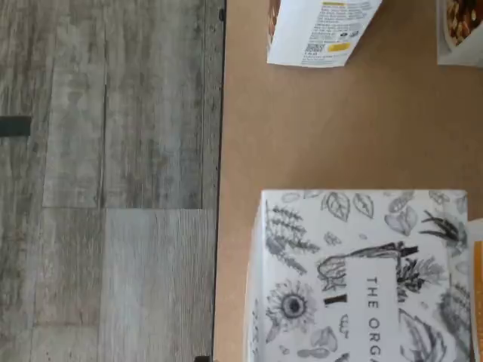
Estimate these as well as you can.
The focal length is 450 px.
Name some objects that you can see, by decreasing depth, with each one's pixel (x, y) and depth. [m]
1. white snack bag: [459, 29], 0.308 m
2. white snack bag: [307, 33], 0.287 m
3. white floral box: [300, 296], 0.135 m

